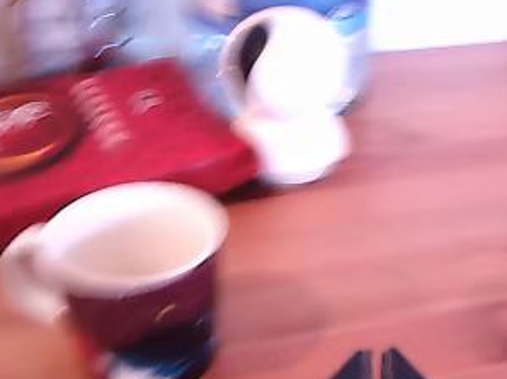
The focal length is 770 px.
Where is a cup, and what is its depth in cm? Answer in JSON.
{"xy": [125, 260], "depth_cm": 40.1}
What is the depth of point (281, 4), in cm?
56.0
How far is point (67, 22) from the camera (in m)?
0.59
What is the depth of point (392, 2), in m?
0.73
